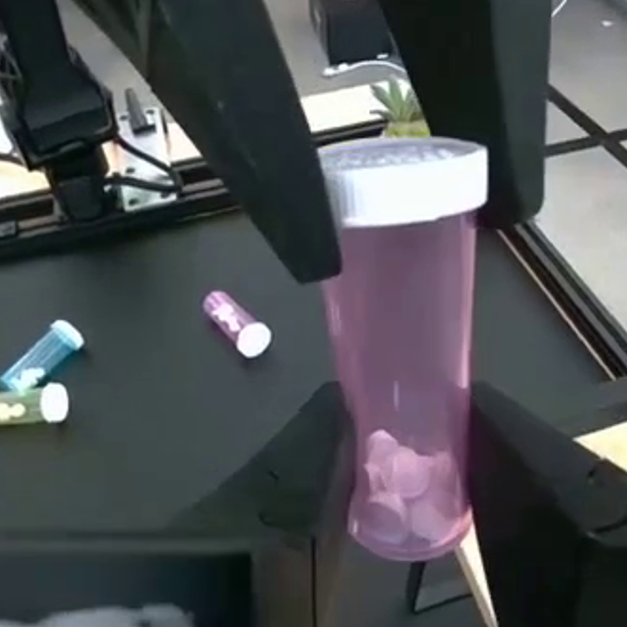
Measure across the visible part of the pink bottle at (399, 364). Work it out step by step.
Real size ≈ 2.0 cm
Endpoints: (336, 364), (470, 364)
Size in pixels = 470 - 336 = 134 px
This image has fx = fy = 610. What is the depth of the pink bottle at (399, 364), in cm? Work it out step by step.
Distance = focal length × real size / size in pixels = 610 × 2.0 / 134 = 9.1 cm
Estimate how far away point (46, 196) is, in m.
0.599
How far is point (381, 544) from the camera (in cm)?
9.8
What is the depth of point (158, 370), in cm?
46.9
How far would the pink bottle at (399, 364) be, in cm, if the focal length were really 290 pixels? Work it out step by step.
Distance = focal length × real size / size in pixels = 290 × 2.0 / 134 = 4.3 cm
